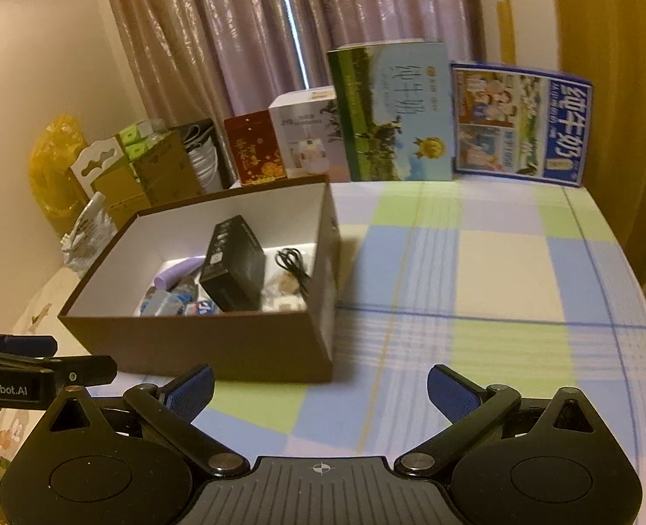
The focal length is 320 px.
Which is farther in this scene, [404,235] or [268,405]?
[404,235]

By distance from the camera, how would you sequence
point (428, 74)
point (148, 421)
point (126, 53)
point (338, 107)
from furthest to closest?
point (126, 53) → point (338, 107) → point (428, 74) → point (148, 421)

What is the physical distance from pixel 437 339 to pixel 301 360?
0.15 meters

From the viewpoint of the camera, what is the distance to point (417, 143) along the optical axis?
0.55 metres

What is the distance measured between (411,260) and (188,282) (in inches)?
12.83

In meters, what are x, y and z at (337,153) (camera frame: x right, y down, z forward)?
(0.027, -0.211, 0.610)

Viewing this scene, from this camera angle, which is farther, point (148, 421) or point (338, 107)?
point (338, 107)

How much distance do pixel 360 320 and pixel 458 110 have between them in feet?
1.41

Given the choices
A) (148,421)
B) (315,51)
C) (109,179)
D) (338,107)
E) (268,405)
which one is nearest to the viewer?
(148,421)

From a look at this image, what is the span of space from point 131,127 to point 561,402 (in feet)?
5.28

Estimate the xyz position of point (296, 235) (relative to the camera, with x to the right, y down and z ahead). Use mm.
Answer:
(-41, -41, 501)

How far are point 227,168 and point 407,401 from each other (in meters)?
1.67

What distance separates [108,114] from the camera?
1461mm

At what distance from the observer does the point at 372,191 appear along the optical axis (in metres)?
0.60

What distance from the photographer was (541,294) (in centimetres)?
34.9

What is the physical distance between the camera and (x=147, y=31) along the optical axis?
1.30m

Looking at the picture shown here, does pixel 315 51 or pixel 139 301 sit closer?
pixel 139 301

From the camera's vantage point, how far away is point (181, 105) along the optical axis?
161.9 cm

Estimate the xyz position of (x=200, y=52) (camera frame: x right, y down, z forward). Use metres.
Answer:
(-0.598, -1.055, 1.303)

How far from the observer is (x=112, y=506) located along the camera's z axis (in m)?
0.03

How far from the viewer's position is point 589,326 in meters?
0.29

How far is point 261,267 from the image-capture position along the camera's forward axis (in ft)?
1.55
